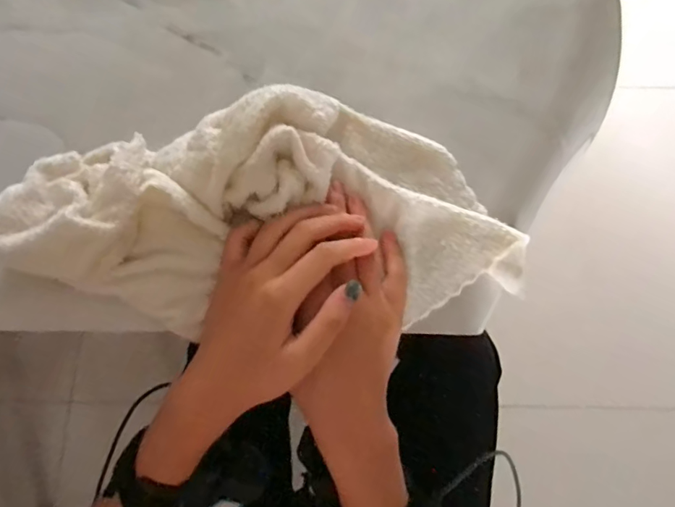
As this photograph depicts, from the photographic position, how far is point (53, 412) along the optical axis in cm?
106.3

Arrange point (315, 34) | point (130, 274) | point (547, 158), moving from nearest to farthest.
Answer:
point (130, 274), point (547, 158), point (315, 34)

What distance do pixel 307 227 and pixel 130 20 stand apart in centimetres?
25.9

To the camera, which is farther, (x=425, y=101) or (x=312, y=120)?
(x=425, y=101)

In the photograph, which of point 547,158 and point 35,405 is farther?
point 35,405

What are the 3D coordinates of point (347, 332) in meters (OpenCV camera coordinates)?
(0.006, 0.049, 0.308)

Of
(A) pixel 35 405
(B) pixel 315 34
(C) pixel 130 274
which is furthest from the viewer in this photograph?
(A) pixel 35 405

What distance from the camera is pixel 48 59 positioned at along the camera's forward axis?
0.389 m

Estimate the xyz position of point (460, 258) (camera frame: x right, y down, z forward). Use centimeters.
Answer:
(8.0, 0.4, 33.0)

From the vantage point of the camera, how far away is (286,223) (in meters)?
0.310

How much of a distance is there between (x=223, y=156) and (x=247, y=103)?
0.124ft

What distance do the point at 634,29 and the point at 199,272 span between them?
5.442 ft

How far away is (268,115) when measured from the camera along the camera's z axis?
306mm

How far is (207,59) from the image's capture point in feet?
1.309

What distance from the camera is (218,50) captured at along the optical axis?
0.402m

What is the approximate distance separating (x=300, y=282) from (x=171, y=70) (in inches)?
8.84

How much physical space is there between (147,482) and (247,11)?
362mm

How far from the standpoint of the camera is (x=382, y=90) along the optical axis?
39.9cm

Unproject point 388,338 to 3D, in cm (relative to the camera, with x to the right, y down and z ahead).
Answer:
(3.2, 5.4, 31.4)

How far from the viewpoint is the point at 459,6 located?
1.356 ft

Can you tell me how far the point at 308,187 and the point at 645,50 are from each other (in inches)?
62.01

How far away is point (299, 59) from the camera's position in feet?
1.299
